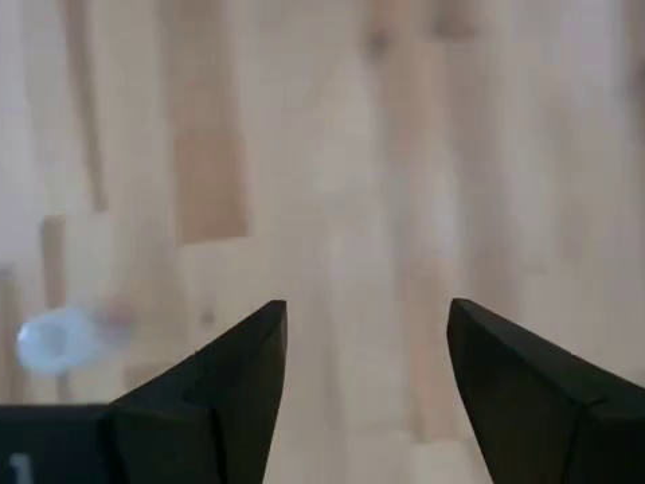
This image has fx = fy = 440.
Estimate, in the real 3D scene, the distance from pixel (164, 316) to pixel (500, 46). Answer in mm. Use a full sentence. The straight-line distance between pixel (164, 316) and pixel (500, 46) is 285 millimeters.
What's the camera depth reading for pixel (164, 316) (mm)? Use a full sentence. Pixel (164, 316) has a depth from the camera of 281 millimeters.
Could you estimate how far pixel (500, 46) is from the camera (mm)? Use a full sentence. The estimated depth of pixel (500, 46) from the camera is 292 millimeters.
